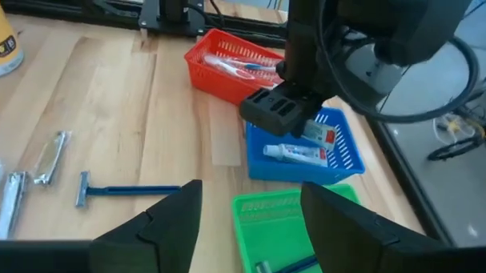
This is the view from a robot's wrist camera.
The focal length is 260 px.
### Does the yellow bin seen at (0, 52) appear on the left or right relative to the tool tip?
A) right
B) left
B) left

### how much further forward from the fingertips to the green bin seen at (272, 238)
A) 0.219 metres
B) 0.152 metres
B) 0.152 metres

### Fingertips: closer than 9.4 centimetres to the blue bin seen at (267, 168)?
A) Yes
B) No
B) No

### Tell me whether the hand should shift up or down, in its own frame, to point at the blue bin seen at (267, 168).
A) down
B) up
A) down

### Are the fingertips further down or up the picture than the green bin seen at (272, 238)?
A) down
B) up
B) up

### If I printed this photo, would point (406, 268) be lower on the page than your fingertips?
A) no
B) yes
B) yes

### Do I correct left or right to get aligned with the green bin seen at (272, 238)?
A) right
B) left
A) right

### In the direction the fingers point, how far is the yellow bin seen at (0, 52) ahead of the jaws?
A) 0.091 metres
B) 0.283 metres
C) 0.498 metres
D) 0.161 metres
B) 0.283 metres

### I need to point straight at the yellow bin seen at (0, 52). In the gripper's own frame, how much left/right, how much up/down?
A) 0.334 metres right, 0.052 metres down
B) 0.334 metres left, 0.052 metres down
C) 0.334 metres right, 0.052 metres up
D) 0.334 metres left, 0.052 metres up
D) 0.334 metres left, 0.052 metres up

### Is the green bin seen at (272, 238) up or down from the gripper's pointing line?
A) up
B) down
B) down

